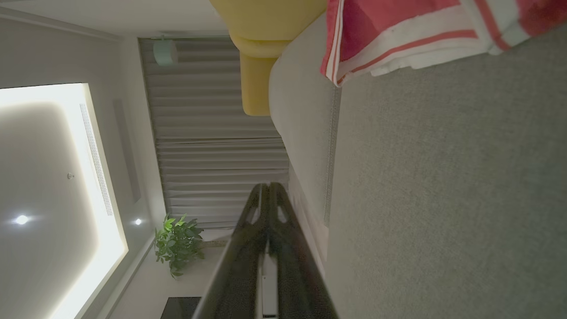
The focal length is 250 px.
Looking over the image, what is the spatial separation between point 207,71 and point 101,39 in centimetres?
125.7

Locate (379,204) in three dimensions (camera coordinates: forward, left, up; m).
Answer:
(0.246, -0.091, -0.043)

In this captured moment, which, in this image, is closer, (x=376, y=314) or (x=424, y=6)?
(x=424, y=6)

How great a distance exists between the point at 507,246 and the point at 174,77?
150.29 inches

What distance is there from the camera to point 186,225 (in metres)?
3.343

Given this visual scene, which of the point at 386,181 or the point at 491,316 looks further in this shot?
the point at 386,181

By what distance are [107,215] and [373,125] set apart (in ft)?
11.863

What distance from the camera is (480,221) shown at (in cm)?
14.1

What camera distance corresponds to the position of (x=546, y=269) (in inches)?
4.32

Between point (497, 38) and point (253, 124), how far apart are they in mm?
3642

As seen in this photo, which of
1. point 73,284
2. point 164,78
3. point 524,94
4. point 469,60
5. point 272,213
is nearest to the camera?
point 272,213

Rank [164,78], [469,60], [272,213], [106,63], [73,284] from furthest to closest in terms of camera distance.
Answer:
[164,78], [106,63], [73,284], [469,60], [272,213]

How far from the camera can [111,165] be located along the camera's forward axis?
303.0 centimetres

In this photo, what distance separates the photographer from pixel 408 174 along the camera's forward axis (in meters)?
0.203

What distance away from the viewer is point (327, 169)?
0.616 m

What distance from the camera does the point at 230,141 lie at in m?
3.729

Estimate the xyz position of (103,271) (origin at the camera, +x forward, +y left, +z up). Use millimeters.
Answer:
(2864, 2205, -1373)

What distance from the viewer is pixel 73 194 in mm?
2422

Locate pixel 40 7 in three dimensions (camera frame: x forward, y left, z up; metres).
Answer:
(1.617, 1.687, 1.065)

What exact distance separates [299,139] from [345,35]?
0.575 m

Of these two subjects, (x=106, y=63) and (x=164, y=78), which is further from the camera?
(x=164, y=78)

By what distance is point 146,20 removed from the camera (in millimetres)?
2246

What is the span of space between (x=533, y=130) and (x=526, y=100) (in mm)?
15
